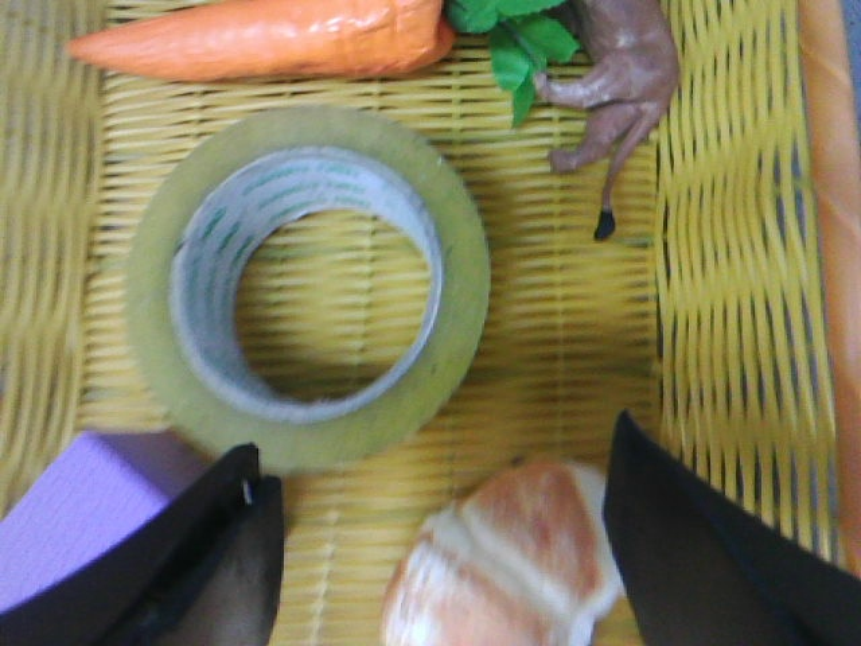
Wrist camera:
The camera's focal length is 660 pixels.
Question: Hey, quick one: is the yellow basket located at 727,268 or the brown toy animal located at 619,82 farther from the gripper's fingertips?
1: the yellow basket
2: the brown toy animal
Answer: 2

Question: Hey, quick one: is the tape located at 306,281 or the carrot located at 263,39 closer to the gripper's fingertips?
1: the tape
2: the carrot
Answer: 1

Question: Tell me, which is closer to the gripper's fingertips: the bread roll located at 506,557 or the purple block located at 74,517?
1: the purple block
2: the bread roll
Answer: 2

